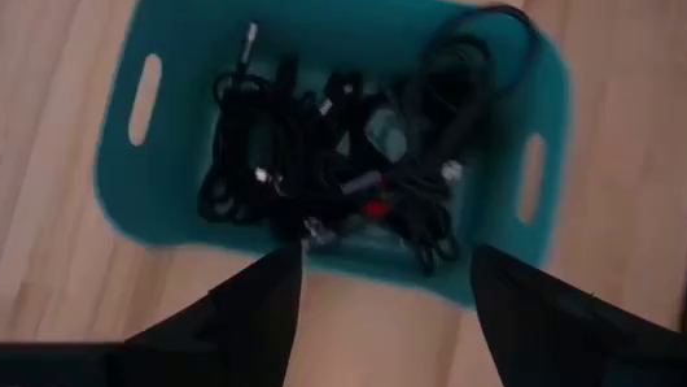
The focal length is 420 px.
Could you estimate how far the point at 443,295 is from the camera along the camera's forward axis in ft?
0.913

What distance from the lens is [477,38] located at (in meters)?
0.291

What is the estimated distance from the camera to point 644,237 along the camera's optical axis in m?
0.371

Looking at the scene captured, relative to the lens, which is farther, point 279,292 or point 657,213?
point 657,213

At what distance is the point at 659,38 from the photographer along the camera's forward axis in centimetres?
39.0

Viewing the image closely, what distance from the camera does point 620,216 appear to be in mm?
372

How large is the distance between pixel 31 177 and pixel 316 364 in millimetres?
287

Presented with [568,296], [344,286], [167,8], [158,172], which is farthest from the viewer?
[344,286]

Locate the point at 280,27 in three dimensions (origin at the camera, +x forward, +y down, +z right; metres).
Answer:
(0.331, -0.130, -0.049)

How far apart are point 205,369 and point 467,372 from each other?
35.2cm

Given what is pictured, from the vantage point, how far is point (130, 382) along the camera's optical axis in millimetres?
37

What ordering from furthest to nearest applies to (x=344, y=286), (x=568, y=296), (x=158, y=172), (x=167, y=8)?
(x=344, y=286)
(x=158, y=172)
(x=167, y=8)
(x=568, y=296)

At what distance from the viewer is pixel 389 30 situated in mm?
300

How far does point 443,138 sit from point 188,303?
0.247 meters

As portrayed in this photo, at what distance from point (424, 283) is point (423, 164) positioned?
8.8 centimetres

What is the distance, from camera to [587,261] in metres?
0.367

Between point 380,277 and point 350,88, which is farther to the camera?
point 350,88

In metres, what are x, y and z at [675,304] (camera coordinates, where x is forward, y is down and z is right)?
(0.366, 0.100, 0.301)

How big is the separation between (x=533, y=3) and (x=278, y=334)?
0.416 metres

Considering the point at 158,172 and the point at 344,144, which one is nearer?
the point at 158,172

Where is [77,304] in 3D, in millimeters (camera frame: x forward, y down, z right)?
(349, 92, -220)

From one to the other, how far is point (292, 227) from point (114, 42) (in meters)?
0.229

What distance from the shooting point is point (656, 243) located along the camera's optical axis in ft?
1.217
